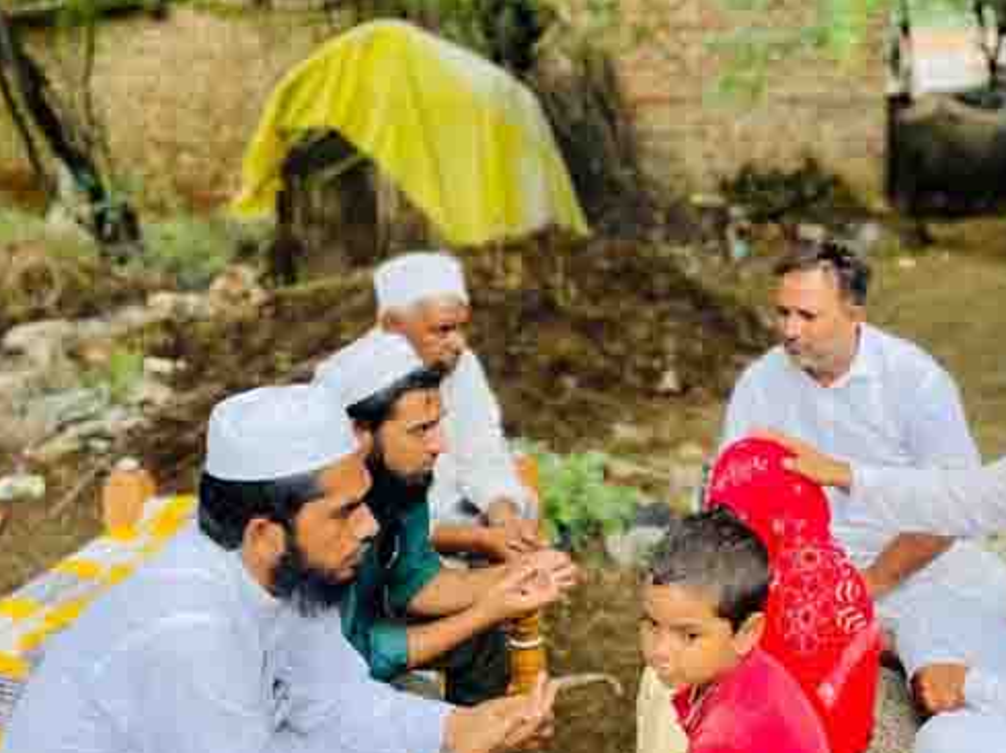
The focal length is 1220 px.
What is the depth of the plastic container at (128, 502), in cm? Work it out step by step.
Edge pixels: (141, 463), (105, 532)
Real size ≈ 25.4 cm
Size in pixels = √((141 - 105)² + (532 - 463)²) = 78 px
Depth = focal length × real size / size in pixels = 1220 × 25.4 / 78 = 397.3 cm
